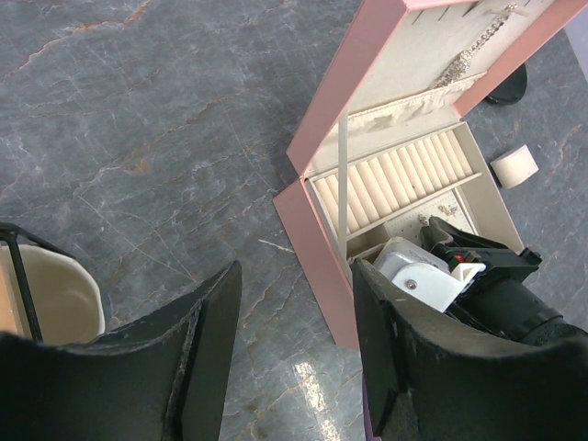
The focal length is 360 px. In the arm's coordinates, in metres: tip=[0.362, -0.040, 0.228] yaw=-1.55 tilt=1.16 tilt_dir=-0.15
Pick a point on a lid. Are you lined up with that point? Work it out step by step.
Lid: pixel (399, 46)
Spot straight below the gripper: (216, 294)
Offset right in the picture ≈ 0.083 m
Offset up in the picture ≈ 0.154 m
Picture right, in the arm's axes = (cos(yaw), sin(yaw)) = (cos(-1.55), sin(-1.55)) = (0.021, -1.000)
Picture up, in the arm's axes = (-sin(yaw), cos(yaw)) = (1.000, 0.021)
Move = offset right × picture right + offset up × picture up = 0.083 × (0.021, -1.000) + 0.154 × (1.000, 0.021) = (0.156, -0.080) m
Goal = tip + move = (0.362, -0.040) + (0.156, -0.080) = (0.518, -0.120) m
Length of the move = √(0.156² + (-0.080)²) = 0.175 m
Lined up (within 0.02 m)? 0.175 ≥ 0.02, so no
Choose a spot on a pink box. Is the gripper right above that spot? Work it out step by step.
Pink box: pixel (377, 117)
Spot straight below the gripper: (216, 294)
Offset right in the picture ≈ 0.114 m
Offset up in the picture ≈ 0.149 m
Picture right, in the arm's axes = (cos(yaw), sin(yaw)) = (cos(-1.55), sin(-1.55)) = (0.021, -1.000)
Picture up, in the arm's axes = (-sin(yaw), cos(yaw)) = (1.000, 0.021)
Move = offset right × picture right + offset up × picture up = 0.114 × (0.021, -1.000) + 0.149 × (1.000, 0.021) = (0.151, -0.111) m
Goal = tip + move = (0.362, -0.040) + (0.151, -0.111) = (0.513, -0.151) m
Length of the move = √(0.151² + (-0.111)²) = 0.187 m
Lined up (within 0.02 m)? 0.187 ≥ 0.02, so no
